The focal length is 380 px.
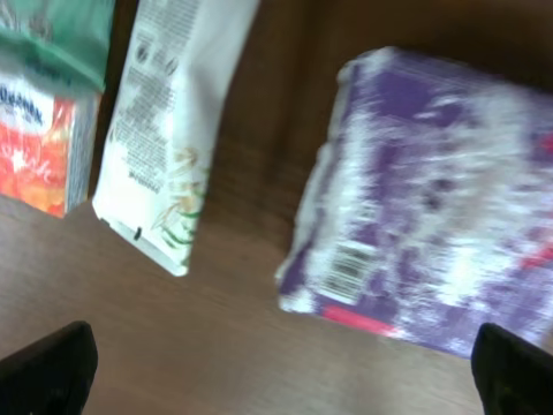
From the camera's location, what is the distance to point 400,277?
16.2 centimetres

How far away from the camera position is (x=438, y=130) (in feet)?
0.452

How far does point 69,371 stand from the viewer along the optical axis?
85 mm

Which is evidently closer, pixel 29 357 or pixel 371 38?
pixel 29 357

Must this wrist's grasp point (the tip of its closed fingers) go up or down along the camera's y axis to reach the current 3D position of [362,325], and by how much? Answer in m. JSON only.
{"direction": "down", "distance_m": 0.021}

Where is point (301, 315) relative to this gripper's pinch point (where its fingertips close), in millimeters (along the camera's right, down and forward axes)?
(15, 35, 147)

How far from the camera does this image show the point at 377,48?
18.6 cm

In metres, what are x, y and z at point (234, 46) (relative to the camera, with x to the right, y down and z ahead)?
(-0.017, -0.065, 0.151)

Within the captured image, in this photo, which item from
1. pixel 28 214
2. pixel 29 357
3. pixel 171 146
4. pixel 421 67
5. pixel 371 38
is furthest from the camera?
pixel 28 214

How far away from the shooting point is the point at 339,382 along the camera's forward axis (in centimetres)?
25.7

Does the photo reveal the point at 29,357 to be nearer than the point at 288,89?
Yes

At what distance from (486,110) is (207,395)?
254mm

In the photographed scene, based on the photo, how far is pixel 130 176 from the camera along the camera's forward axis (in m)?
0.178

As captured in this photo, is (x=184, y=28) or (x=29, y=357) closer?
(x=29, y=357)

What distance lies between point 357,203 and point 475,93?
0.059 m

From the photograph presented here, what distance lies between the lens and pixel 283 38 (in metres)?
0.188

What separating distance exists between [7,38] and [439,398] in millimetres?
324

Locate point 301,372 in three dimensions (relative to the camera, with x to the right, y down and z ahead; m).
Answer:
(0.017, 0.114, 0.258)

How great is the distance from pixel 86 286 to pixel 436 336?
8.44 inches

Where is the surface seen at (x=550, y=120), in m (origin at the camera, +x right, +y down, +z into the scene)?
(0.102, -0.032, 0.137)

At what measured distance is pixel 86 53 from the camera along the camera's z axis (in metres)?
0.175

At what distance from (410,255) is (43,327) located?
0.834 feet

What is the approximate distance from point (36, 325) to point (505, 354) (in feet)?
0.953

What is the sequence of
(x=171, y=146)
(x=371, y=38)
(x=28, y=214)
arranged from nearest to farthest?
(x=171, y=146)
(x=371, y=38)
(x=28, y=214)

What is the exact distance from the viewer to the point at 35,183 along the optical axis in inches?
7.64

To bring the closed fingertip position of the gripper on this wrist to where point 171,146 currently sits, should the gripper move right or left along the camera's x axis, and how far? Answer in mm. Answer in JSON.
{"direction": "left", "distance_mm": 47}

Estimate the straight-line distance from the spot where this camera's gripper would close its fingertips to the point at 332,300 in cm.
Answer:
8.1
